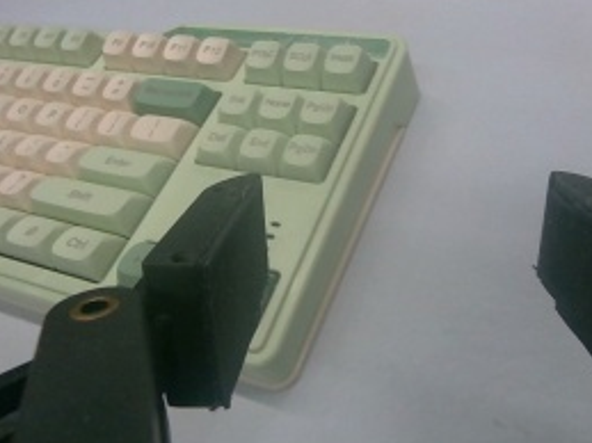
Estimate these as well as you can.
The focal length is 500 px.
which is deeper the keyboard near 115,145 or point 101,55 point 101,55
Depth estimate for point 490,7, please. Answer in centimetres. 25.9
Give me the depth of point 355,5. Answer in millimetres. 295
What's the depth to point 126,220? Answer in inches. 7.7
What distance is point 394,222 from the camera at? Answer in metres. 0.197
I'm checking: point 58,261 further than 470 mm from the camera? No.
